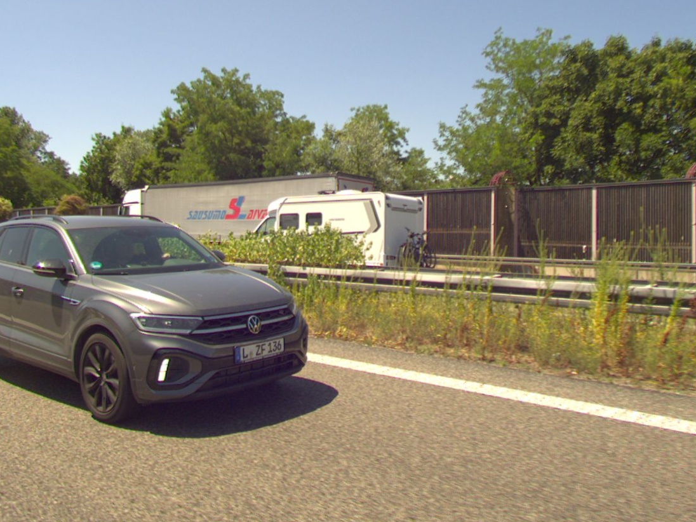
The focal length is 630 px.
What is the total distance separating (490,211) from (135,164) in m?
38.4

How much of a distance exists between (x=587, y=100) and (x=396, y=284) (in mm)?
22699

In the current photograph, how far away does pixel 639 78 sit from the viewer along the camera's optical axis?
27293mm

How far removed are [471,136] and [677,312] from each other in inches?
1017

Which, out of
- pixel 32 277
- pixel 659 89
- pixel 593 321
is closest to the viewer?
pixel 32 277

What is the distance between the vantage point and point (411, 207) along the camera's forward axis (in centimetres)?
1828

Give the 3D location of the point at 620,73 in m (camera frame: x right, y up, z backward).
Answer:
(11.99, 8.04, -28.14)

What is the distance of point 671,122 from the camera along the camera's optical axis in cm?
2765

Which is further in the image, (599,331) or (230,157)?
(230,157)

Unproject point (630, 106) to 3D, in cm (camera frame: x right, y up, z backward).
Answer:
(1475, 790, -3349)

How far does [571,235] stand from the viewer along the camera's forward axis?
92.5ft

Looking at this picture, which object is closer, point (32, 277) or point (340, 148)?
point (32, 277)

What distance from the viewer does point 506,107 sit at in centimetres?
3393

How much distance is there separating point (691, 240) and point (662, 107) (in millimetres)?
5711

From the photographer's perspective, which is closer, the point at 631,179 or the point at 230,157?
the point at 631,179

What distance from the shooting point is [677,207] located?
24884mm

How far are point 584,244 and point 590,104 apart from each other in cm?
597

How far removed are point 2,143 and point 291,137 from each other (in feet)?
153

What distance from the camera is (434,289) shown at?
8669mm

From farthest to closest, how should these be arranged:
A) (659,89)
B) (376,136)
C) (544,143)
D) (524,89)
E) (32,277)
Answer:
(376,136) → (524,89) → (544,143) → (659,89) → (32,277)

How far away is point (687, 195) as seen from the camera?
80.7ft

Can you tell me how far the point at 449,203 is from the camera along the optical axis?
17.5 meters

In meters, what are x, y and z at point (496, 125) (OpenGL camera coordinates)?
(7.01, 6.27, -30.07)
